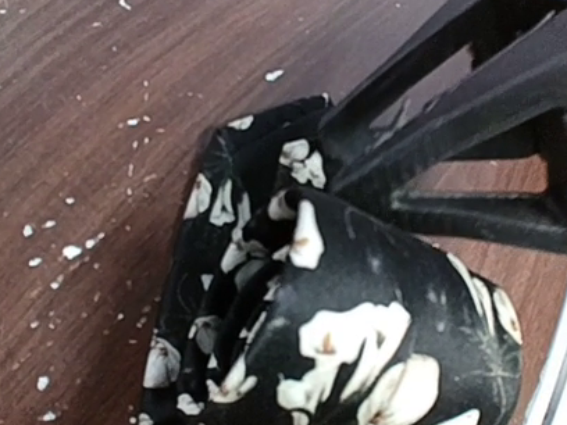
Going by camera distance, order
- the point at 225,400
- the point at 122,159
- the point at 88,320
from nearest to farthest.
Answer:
the point at 225,400, the point at 88,320, the point at 122,159

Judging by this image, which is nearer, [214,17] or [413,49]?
[413,49]

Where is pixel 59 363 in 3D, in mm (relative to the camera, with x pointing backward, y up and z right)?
(-121, -43, -66)

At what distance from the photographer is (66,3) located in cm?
15.9

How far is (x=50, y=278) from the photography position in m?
0.128

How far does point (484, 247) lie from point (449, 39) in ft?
0.345

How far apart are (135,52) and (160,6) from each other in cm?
2.7

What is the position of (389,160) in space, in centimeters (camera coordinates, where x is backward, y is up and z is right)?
(-10.6, 1.2, 2.5)

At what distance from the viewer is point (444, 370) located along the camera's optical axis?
0.281 ft

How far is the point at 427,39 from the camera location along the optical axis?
0.435ft

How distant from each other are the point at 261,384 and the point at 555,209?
3.43 inches

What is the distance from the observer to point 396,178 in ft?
0.355

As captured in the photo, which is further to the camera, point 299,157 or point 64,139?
point 299,157

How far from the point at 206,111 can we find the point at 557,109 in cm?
11.8

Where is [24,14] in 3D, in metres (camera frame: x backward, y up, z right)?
(-0.150, 0.076, -0.100)

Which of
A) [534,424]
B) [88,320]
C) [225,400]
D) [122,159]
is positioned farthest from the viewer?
[534,424]

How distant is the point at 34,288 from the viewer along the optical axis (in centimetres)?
12.5

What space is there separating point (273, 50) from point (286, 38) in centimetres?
1.1

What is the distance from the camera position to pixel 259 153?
0.530 feet

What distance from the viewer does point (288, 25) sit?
19.8 cm

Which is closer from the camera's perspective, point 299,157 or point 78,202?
point 78,202

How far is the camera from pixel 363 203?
0.375 feet

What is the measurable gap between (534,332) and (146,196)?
183 millimetres
